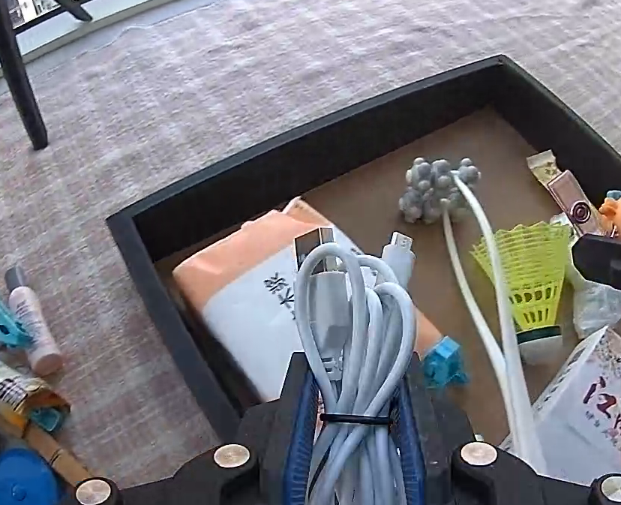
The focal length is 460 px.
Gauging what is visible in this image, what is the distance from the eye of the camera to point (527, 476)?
0.066 meters

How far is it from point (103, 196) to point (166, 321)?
0.454 ft

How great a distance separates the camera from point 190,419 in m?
0.225

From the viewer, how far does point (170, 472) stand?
210mm

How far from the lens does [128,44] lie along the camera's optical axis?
15.02 inches

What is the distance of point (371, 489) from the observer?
95mm

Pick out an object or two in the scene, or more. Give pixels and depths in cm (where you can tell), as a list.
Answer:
- black tray (184, 195): 24.4 cm
- coiled white cable (357, 338)

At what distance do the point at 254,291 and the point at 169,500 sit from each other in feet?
0.480

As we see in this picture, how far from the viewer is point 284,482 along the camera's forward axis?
0.239 feet

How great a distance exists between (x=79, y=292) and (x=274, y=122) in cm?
18.3

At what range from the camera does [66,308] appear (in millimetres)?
253

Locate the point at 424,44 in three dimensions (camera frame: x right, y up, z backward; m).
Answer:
(0.106, 0.201, -0.403)

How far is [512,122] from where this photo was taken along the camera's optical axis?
344 mm

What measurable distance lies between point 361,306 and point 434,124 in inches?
10.31

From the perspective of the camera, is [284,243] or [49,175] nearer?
[284,243]

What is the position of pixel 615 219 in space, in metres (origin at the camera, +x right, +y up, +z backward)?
(0.121, 0.013, -0.154)

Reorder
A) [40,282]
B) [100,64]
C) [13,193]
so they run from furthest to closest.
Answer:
1. [100,64]
2. [13,193]
3. [40,282]
